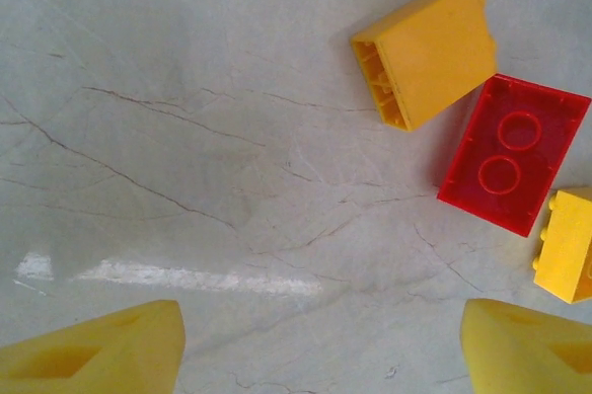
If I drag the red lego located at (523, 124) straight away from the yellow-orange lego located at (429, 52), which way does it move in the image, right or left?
Right

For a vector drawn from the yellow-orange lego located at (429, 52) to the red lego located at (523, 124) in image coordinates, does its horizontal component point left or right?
Right

